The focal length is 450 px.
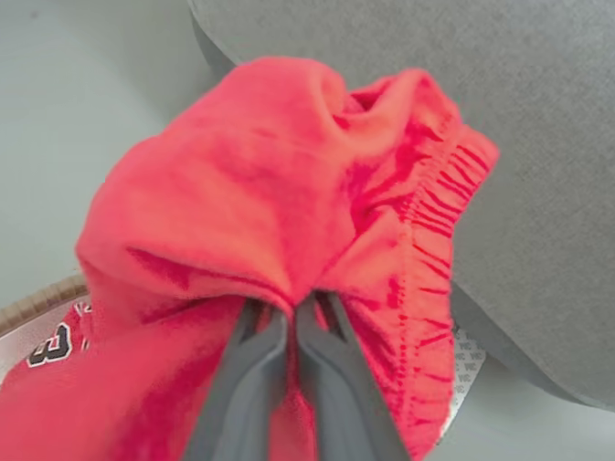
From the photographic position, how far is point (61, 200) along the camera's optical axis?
391 millimetres

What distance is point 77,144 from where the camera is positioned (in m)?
0.421

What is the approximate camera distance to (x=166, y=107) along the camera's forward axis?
480mm

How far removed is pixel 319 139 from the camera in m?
0.099

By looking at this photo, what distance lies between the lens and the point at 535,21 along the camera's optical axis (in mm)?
246

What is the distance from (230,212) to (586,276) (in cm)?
28.7

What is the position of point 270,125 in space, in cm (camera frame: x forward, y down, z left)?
(10.2, -2.4, 0.9)

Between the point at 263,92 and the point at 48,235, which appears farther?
the point at 48,235

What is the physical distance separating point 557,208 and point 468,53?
4.38 inches

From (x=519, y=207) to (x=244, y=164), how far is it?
254 millimetres

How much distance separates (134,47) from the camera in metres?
0.502

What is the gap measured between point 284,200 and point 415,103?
5.7 cm

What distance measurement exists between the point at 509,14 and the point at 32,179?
0.393m

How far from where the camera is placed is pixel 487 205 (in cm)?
31.2

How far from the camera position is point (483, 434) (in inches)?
17.73

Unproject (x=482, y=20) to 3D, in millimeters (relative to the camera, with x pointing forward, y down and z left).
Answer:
(257, -119, -99)

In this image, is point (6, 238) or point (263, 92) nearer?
point (263, 92)

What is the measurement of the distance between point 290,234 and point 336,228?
0.036 feet

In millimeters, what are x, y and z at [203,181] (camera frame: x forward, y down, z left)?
(98, -11, 23)

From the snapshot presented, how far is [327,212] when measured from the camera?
98 millimetres

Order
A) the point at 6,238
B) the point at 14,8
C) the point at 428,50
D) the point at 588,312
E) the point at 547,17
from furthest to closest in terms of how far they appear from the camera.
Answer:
the point at 14,8
the point at 6,238
the point at 588,312
the point at 428,50
the point at 547,17

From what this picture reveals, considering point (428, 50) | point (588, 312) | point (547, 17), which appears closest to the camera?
point (547, 17)

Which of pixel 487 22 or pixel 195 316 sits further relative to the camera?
pixel 487 22
